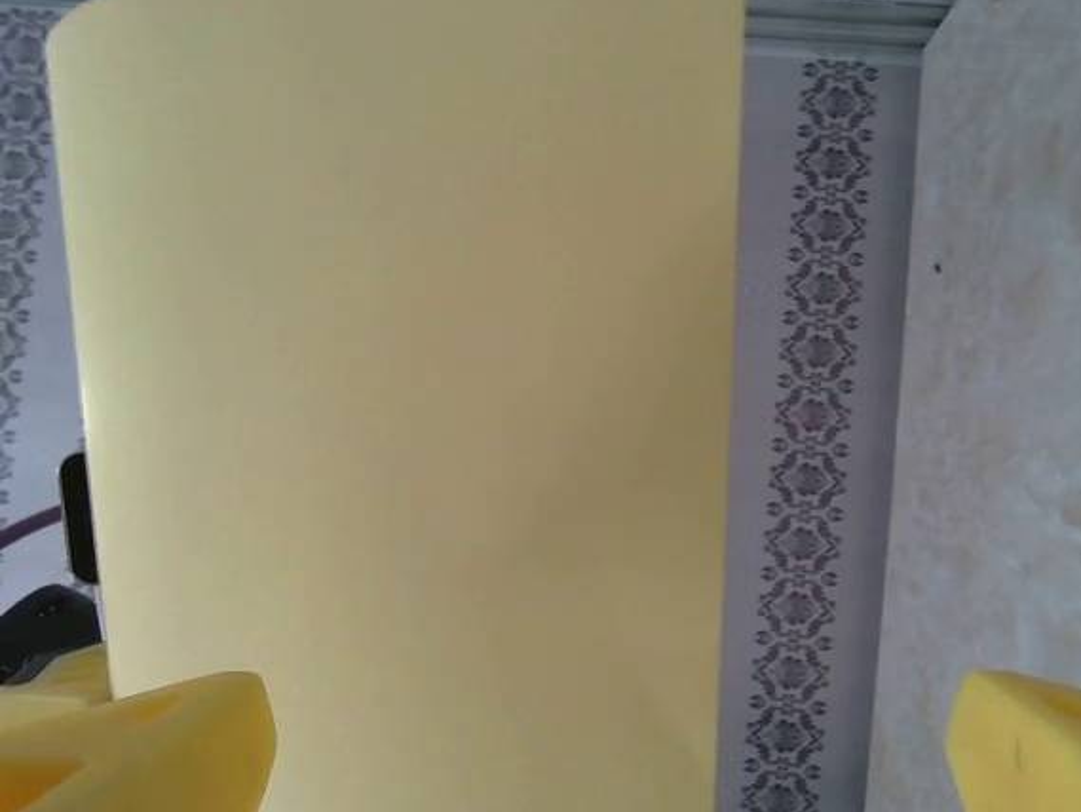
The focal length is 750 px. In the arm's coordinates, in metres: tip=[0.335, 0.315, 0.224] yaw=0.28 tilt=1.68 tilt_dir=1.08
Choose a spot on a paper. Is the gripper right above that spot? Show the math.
Paper: pixel (418, 402)
Where the gripper would land: right of the image
Error right in the image ≈ 0.050 m (as if seen from straight overhead; perspective puts the point's pixel left of the landing spot)
Error up in the image ≈ 0.039 m
Image right, in the arm's axes = (cos(yaw), sin(yaw)) = (cos(0.28), sin(0.28)) = (0.961, 0.276)
Image up, in the arm's axes = (-sin(yaw), cos(yaw)) = (-0.276, 0.961)
Move = error right × image right + error up × image up = 0.050 × (0.961, 0.276) + 0.039 × (-0.276, 0.961) = (0.037, 0.051) m
Target = tip + move = (0.335, 0.315) + (0.037, 0.051) = (0.372, 0.366) m
Length of the move = √(0.037² + 0.051²) = 0.063 m
Lined up (within 0.02 m)? 0.063 ≥ 0.02, so no
